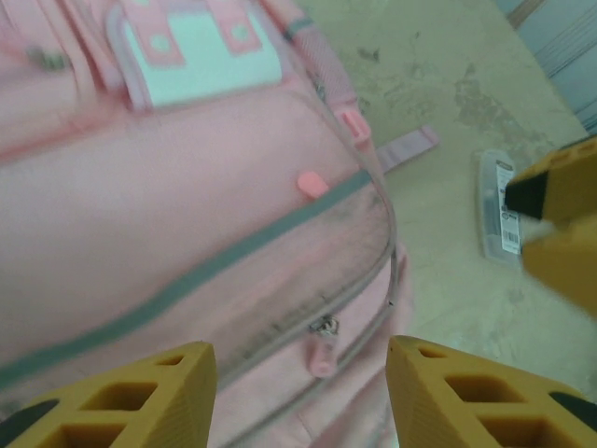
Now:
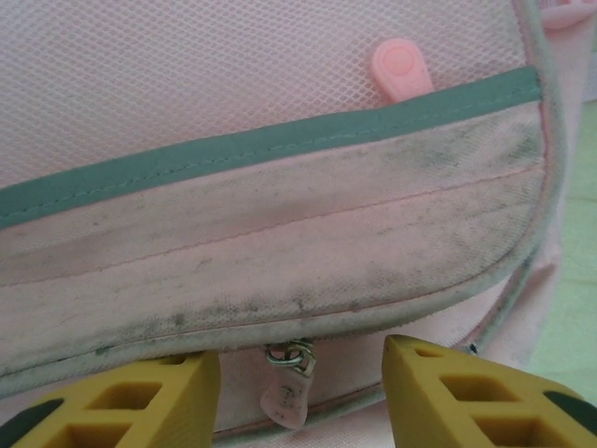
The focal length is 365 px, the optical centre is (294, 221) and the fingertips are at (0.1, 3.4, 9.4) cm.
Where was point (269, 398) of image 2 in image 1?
[316, 360]
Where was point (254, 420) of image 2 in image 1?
[306, 383]
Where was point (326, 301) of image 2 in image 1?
[331, 291]
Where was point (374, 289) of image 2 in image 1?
[347, 278]
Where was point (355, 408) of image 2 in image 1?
[354, 353]
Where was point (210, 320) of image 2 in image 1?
[291, 320]
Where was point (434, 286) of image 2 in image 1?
[368, 268]
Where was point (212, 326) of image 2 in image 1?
[294, 322]
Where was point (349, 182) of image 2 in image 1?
[313, 237]
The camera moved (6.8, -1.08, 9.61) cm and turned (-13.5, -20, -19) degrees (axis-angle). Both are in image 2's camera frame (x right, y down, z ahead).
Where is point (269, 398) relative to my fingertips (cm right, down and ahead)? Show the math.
In image 1: (316, 360)
Lens distortion: small
Corrected for the turn = (316, 360) rotated by (13.5, 20, 19) degrees = (410, 295)
Parallax in x = 410 - 269 = 141 px
Pixels from centre = 410 - 294 = 116 px
Depth = (focal length * move right - pixels from centre * move ahead) / parallax = (365 * 6.8 - 116 * 9.61) / 141 = (2482 - 1114.76) / 141 = 1367.24 / 141 = 9.7 cm
Right of the camera = (x - centre x) * depth / focal length = (269 - 294) * 9.7 / 365 = -0.7 cm
Down from the camera = (y - centre y) * depth / focal length = (398 - 221) * 9.7 / 365 = 4.7 cm
From the fingertips = (right, down, depth) - fingertips = (-0.7, 4.7, 9.7) - (0.1, 3.4, 9.4) = (-0.8, 1.3, 0.3) cm
Between the fingers? maybe
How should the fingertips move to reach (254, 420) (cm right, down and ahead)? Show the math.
In image 1: (306, 383)
Lens distortion: small
Corrected for the turn = (306, 383) rotated by (13.5, 20, 19) degrees = (392, 310)
Parallax in x = 392 - 254 = 138 px
Pixels from centre = 392 - 294 = 98 px
Depth = (focal length * move right - pixels from centre * move ahead) / parallax = (365 * 6.8 - 98 * 9.61) / 138 = (2482 - 941.78) / 138 = 1540.22 / 138 = 11.2 cm
Right of the camera = (x - centre x) * depth / focal length = (254 - 294) * 11.2 / 365 = -1.2 cm
Down from the camera = (y - centre y) * depth / focal length = (420 - 221) * 11.2 / 365 = 6.1 cm
From the fingertips = (right, down, depth) - fingertips = (-1.2, 6.1, 11.2) - (0.1, 3.4, 9.4) = (-1.3, 2.7, 1.8) cm
Between the fingers? no
